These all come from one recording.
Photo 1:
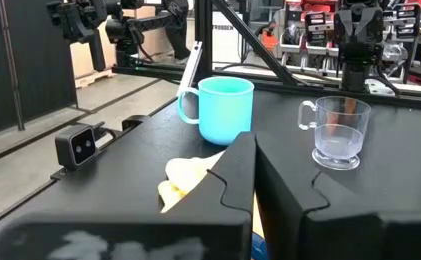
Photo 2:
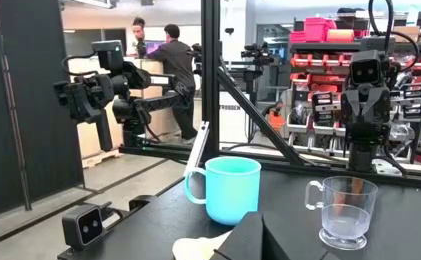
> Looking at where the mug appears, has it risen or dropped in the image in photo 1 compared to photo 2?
risen
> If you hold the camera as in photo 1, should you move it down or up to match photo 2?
up
